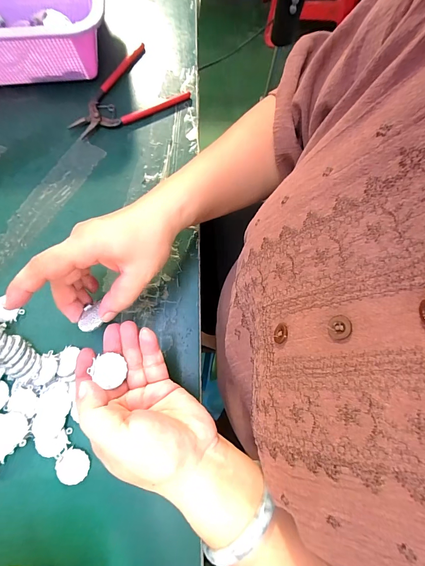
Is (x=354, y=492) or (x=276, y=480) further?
(x=276, y=480)

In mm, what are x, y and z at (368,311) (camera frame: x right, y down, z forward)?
(81, 15, 151)

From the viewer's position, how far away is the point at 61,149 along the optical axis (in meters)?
0.355

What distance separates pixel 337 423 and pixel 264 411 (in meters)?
0.056

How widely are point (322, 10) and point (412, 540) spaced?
1825 mm

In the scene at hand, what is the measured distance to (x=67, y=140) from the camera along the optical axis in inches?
14.04

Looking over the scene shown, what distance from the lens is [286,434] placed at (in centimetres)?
16.9

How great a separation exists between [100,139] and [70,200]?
8.9 centimetres

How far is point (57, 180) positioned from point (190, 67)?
239mm

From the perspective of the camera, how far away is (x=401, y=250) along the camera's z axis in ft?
0.473

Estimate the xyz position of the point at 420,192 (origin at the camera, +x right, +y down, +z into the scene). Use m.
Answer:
(0.100, -0.043, 0.140)

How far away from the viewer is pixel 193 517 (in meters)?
0.189

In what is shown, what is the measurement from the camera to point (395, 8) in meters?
0.171

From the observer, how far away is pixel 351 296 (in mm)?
159

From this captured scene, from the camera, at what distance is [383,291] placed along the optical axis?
0.488 feet

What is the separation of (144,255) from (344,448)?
180 mm

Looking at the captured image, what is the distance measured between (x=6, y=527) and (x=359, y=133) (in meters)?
0.404

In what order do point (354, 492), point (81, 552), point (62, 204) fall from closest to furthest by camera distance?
point (354, 492) < point (81, 552) < point (62, 204)

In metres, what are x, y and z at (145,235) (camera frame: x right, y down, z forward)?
(-0.053, -0.037, 0.229)

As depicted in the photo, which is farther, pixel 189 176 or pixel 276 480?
pixel 189 176

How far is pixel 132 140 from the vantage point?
362mm

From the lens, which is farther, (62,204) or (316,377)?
(62,204)

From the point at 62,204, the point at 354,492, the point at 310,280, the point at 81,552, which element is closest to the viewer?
the point at 354,492
